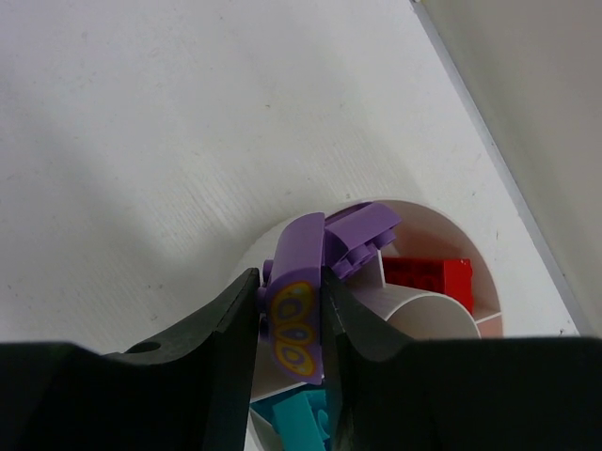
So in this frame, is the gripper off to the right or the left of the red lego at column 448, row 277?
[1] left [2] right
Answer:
[1]
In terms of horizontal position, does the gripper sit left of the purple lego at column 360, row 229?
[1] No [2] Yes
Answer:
[2]
